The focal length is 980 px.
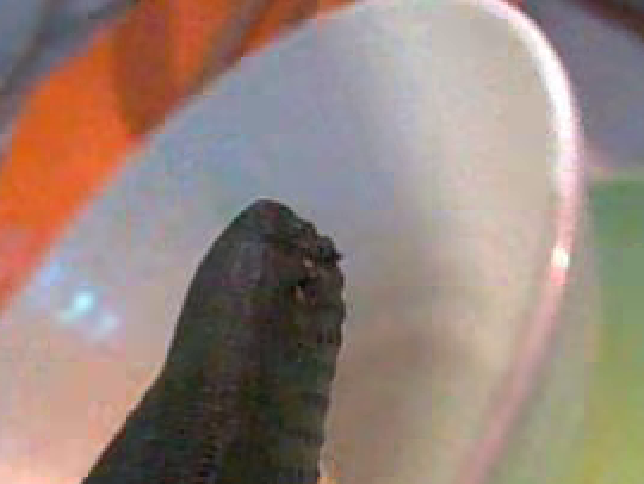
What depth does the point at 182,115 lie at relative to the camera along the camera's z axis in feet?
0.721

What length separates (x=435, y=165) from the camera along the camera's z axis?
0.612 ft

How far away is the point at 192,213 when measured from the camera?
0.220 m

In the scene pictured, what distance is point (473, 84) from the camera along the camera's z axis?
172 millimetres

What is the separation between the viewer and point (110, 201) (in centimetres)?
22.3

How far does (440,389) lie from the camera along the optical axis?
18.9 cm

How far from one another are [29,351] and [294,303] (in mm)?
138

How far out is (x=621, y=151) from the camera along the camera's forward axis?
24.0 centimetres

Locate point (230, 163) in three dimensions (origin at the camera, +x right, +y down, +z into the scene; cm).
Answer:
(-2.0, -1.7, 21.7)

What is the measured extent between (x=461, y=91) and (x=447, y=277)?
0.037m

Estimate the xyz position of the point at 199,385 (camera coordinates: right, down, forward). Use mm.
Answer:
(-9, 11, 74)

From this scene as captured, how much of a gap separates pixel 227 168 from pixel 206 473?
0.506 feet

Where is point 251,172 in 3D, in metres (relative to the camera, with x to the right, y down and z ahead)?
(-0.015, -0.015, 0.215)

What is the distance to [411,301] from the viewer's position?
200 millimetres

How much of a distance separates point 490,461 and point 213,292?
0.042 m

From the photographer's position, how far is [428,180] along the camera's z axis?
190 mm
